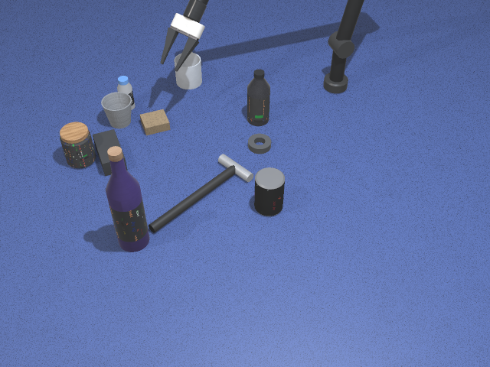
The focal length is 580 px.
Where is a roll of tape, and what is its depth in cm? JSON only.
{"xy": [259, 147], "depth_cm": 163.0}
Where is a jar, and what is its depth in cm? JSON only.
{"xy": [77, 144], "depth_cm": 153.2}
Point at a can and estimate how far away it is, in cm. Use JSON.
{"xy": [269, 191], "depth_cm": 140.9}
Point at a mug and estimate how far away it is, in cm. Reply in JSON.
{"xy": [189, 74], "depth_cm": 180.2}
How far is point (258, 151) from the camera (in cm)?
163.2
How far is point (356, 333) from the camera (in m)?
1.254
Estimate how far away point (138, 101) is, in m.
1.801
